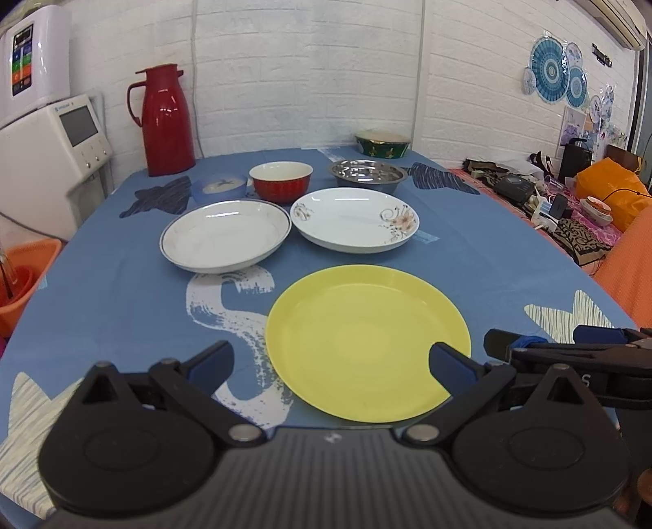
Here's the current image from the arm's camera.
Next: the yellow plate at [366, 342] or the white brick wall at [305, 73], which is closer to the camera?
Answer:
the yellow plate
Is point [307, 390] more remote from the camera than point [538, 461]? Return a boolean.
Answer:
true
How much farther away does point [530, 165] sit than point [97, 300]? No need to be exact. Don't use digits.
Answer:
sixty-eight centimetres
